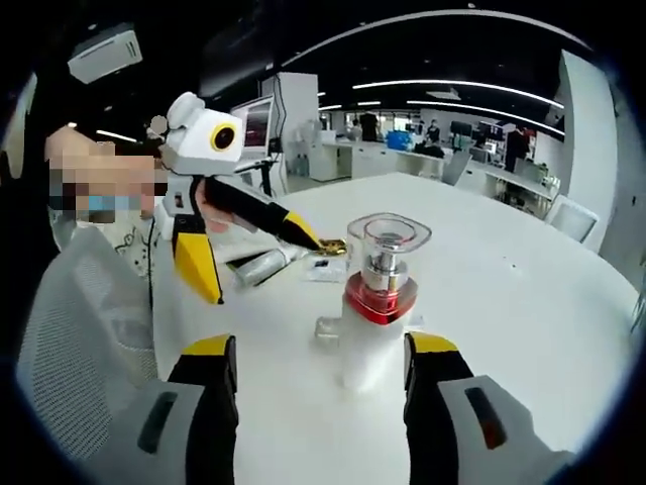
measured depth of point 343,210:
2ft.
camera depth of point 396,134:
8ft.
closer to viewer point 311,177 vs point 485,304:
Point 485,304.
